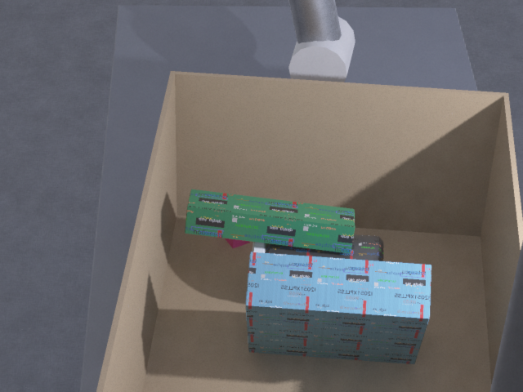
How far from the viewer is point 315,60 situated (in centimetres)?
179.5

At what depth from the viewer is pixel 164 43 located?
209.9 centimetres

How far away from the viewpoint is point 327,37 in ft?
5.877

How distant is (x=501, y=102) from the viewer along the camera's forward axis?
163.0 cm

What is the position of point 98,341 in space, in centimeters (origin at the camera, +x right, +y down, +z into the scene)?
(-18.8, 16.8, 159.7)

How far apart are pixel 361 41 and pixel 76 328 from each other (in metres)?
0.944

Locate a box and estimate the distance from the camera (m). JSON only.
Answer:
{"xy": [270, 220], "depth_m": 1.576}

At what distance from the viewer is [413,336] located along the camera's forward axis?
1.483m

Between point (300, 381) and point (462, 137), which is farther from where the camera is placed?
point (462, 137)

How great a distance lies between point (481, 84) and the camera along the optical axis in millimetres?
3447

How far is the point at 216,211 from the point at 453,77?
61.2 centimetres

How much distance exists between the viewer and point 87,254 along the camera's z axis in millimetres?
2905

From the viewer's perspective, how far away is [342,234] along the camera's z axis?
5.182 feet

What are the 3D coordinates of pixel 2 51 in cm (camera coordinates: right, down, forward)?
(-65.7, -36.5, 350.3)

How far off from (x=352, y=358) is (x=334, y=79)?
40.9 centimetres

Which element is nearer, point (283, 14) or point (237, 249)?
point (237, 249)

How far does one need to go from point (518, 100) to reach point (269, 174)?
179.6 cm

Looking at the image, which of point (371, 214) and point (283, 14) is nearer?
point (371, 214)
